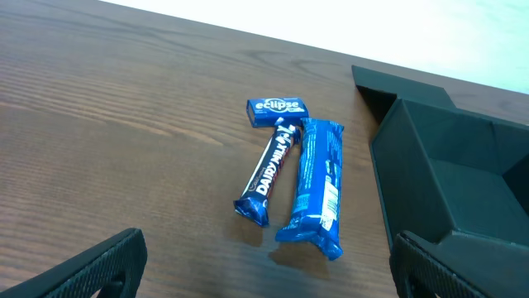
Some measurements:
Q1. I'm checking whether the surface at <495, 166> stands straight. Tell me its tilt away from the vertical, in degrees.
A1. 0°

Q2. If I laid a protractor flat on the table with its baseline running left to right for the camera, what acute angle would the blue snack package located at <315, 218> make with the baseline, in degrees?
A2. 77°

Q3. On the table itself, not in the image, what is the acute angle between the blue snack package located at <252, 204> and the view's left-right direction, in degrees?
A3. 72°

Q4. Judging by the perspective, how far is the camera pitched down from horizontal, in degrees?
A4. 44°

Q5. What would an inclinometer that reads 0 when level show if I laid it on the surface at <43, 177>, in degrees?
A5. 0°

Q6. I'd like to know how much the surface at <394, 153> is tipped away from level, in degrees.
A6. 88°

